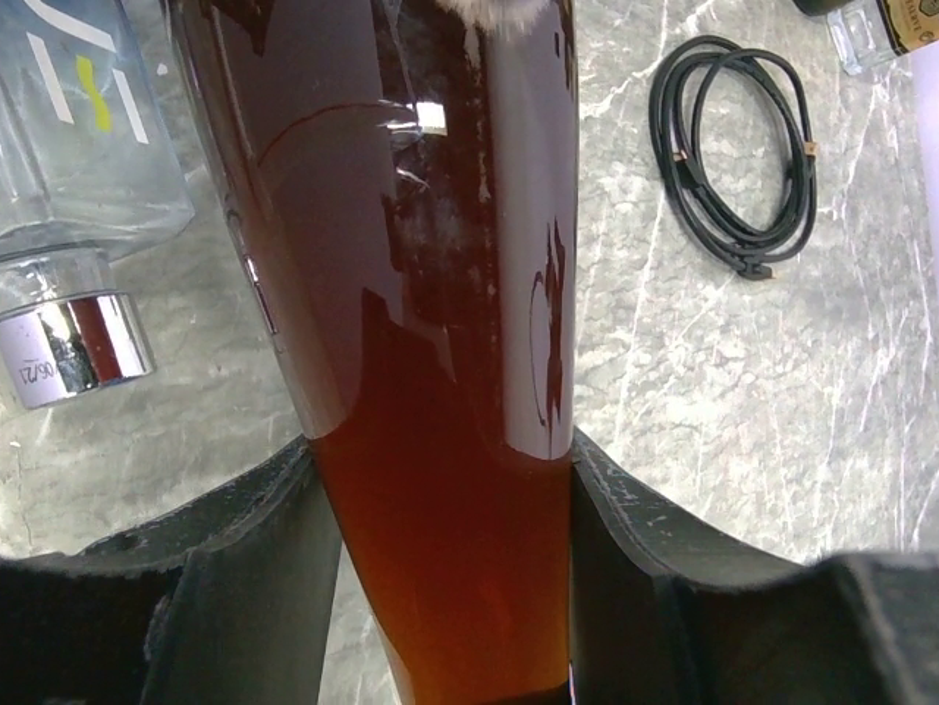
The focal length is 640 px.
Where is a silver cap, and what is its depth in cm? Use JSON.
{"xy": [65, 348], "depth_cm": 14.2}
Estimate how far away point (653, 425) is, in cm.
37.3
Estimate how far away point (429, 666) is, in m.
0.12
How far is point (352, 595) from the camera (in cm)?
26.2
